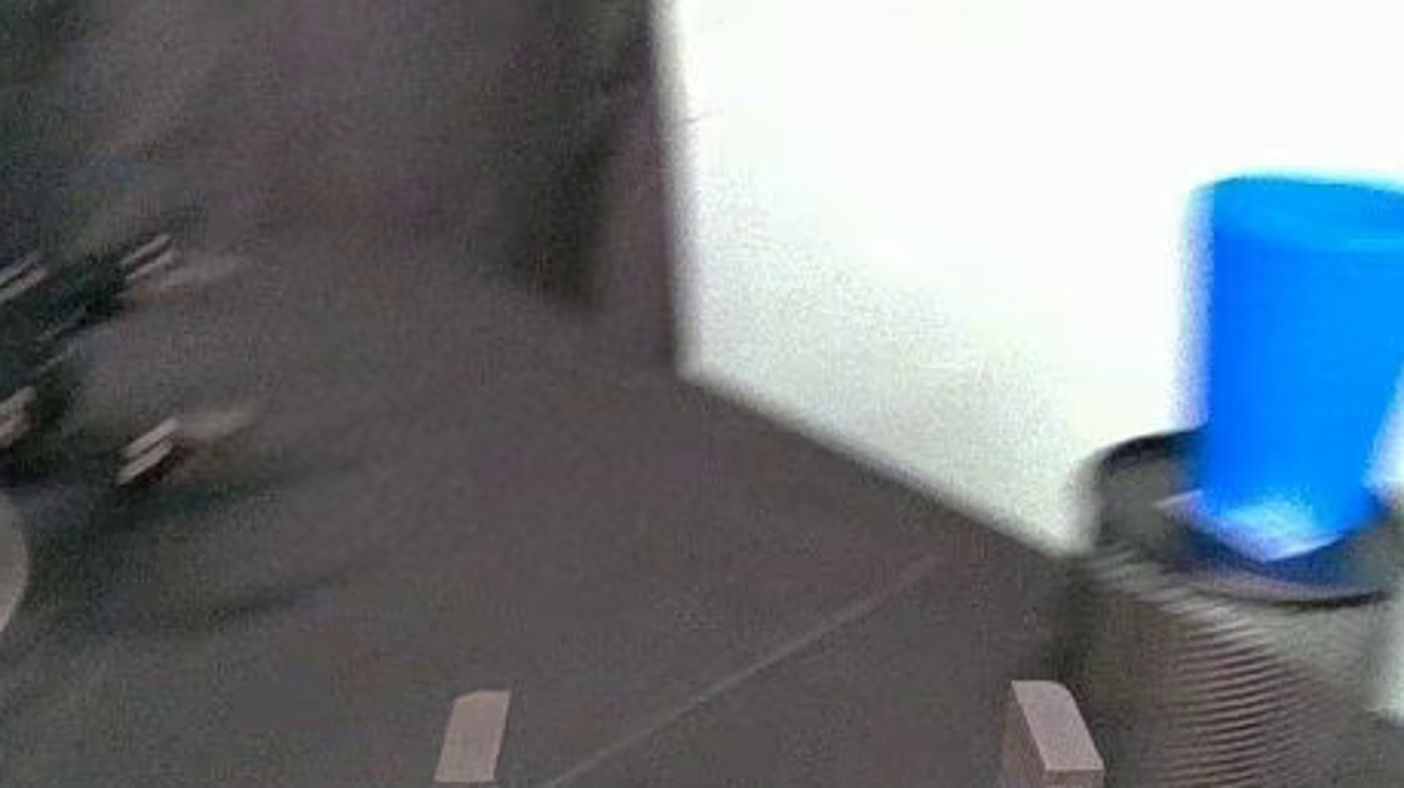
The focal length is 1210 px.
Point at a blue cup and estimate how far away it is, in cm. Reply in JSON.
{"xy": [1325, 268], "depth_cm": 27.0}
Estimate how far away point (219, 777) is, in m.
0.36
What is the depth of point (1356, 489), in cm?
29.8
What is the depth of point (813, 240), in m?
0.95
